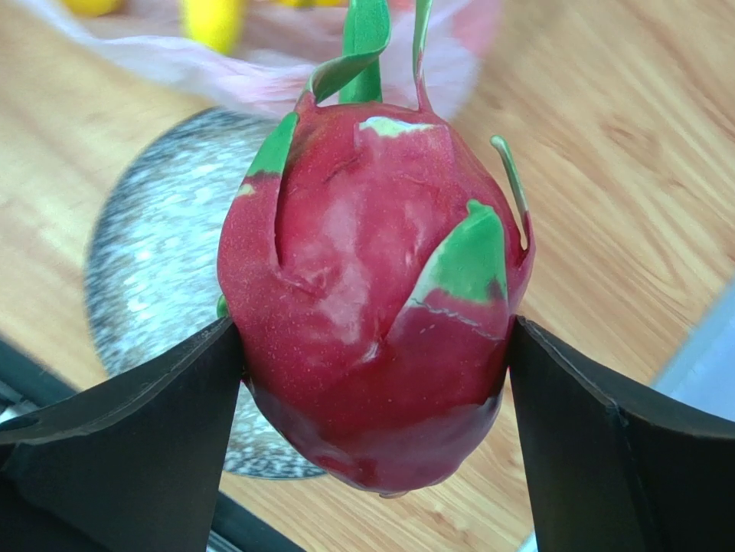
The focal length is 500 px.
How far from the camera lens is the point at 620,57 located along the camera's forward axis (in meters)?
0.395

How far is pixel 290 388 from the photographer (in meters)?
0.123

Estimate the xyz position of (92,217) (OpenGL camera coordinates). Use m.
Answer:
(-0.194, 0.041, -0.348)

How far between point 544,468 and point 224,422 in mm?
83

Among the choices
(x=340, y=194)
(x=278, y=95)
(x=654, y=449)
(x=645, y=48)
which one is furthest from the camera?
(x=645, y=48)

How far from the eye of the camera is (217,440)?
0.425 feet

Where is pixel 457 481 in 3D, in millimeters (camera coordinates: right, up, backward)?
(74, -168, -404)

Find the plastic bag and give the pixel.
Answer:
(269, 58)

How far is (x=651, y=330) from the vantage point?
41.8 cm

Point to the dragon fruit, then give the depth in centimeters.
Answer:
[373,299], 11.3 centimeters

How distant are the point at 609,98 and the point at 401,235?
0.365 meters

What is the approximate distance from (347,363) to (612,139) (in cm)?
37.4

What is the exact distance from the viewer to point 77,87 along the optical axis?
0.340m

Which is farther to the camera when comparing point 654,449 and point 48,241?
point 48,241

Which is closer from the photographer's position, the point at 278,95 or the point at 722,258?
the point at 278,95

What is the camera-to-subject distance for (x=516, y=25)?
1.250 feet

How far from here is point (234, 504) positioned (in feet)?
1.267

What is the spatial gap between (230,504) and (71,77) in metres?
0.334

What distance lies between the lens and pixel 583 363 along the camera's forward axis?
0.105 m
